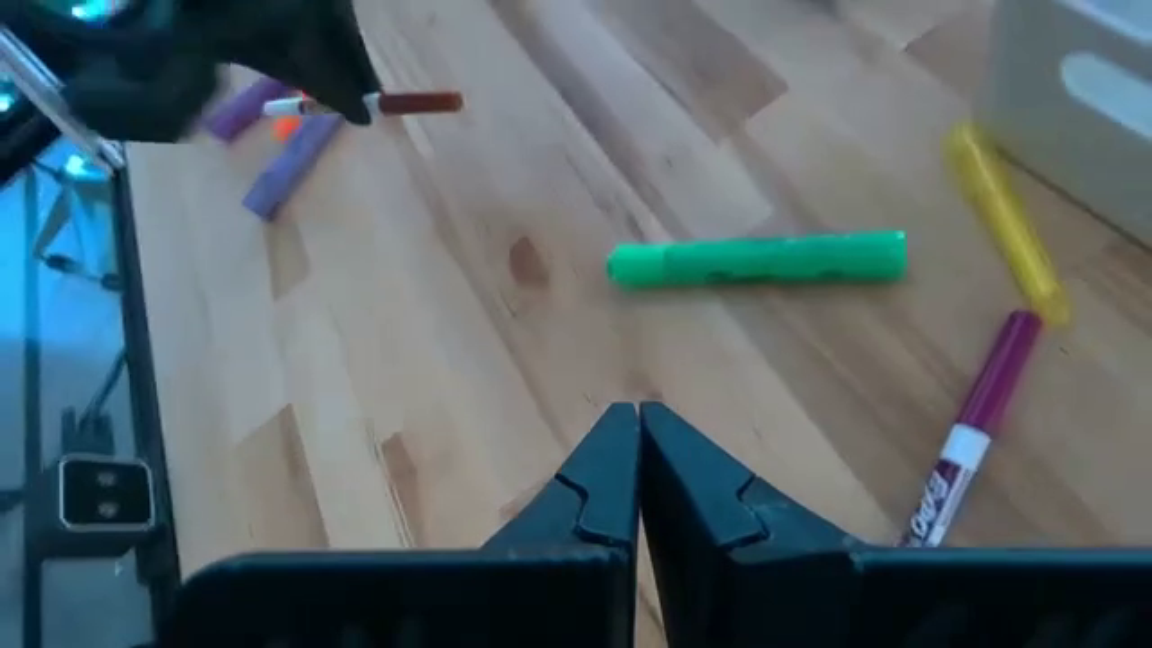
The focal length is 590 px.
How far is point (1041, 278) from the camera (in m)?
0.205
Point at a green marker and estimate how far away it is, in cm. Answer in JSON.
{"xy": [861, 254], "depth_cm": 22.4}
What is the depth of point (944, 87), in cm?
25.0
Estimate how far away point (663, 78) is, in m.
0.307
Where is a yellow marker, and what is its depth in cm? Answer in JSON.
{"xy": [978, 164], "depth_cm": 22.5}
